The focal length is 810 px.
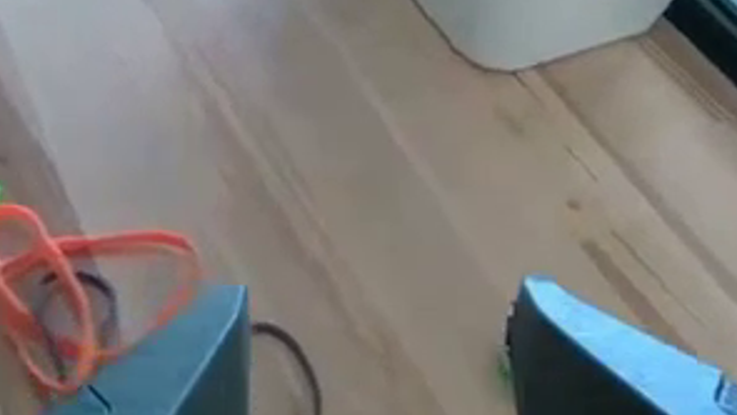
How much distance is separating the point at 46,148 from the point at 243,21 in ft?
0.371

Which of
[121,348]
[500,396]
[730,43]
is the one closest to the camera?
[121,348]

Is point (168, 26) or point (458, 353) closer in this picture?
point (458, 353)

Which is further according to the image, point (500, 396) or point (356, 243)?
point (356, 243)

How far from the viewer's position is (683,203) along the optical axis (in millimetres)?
359

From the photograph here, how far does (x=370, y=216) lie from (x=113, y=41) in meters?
0.139

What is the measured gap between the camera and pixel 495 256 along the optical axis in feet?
1.059

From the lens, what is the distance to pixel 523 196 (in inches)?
13.51

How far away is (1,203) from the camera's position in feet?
0.948

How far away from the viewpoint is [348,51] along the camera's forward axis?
373mm

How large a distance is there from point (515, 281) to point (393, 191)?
60mm

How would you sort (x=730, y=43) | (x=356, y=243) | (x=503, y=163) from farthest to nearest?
(x=730, y=43) → (x=503, y=163) → (x=356, y=243)

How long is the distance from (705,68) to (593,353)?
0.374 meters

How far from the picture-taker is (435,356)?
0.956 ft

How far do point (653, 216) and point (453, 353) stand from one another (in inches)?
4.61

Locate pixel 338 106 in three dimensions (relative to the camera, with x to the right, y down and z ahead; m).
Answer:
(-0.014, -0.044, 0.352)

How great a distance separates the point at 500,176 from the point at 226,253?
12.3 cm

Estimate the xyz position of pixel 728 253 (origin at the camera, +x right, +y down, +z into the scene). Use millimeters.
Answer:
(148, 19, 347)

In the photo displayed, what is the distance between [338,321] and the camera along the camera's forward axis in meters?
0.291

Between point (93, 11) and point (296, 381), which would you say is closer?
point (296, 381)

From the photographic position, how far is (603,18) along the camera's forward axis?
15.14 inches

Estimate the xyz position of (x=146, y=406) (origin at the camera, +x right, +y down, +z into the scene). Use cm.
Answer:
(-1.9, 1.7, 6.8)

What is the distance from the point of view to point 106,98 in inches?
12.92
